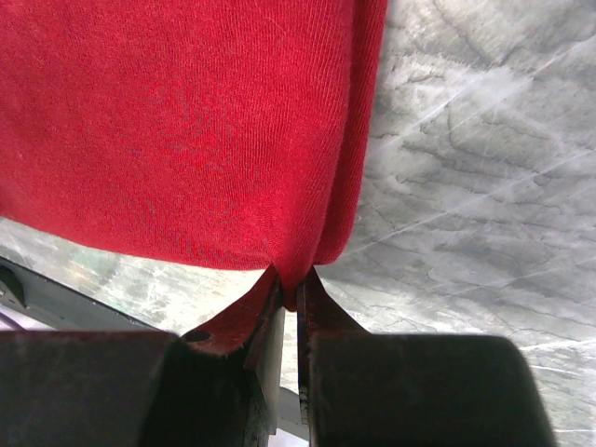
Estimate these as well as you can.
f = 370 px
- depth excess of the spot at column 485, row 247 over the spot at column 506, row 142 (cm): 2.6
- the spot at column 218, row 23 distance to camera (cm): 8.5
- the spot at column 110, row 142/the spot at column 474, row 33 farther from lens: spot at column 110, row 142
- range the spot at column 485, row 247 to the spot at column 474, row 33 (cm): 6.3
